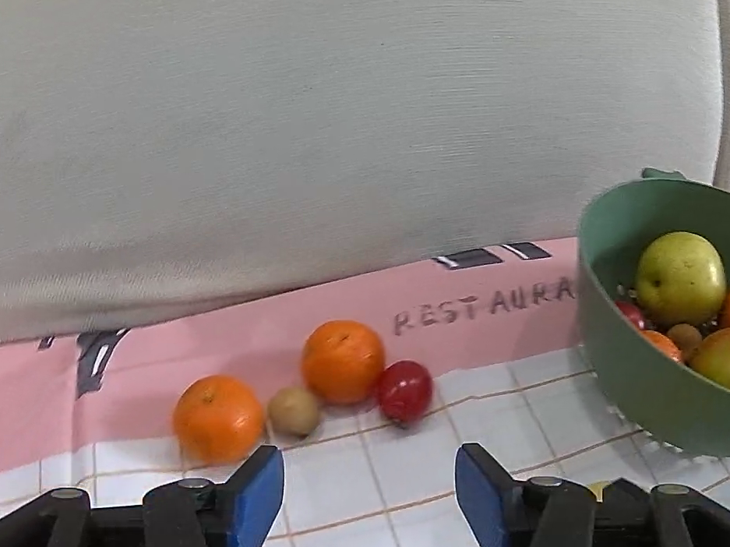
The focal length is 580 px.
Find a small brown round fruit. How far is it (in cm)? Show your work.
Pixel: (294, 409)
Opposite edges: (268, 406), (320, 416)
Size in the image = √((320 - 268)² + (416 - 406)²) = 53 px
Actual size ≈ 2.8 cm
Depth = focal length · actual size / size in the image = 580 · 2.8 / 53 = 30.6 cm
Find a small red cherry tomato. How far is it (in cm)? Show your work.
Pixel: (406, 388)
Opposite edges: (395, 421), (414, 361)
Size in the image = √((414 - 395)² + (421 - 361)²) = 63 px
Actual size ≈ 3.4 cm
Depth = focal length · actual size / size in the image = 580 · 3.4 / 63 = 31.3 cm
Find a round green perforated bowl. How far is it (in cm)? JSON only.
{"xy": [683, 409], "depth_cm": 25.0}
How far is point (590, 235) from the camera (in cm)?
32.3
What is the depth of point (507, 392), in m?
0.327
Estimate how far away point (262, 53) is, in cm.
34.0
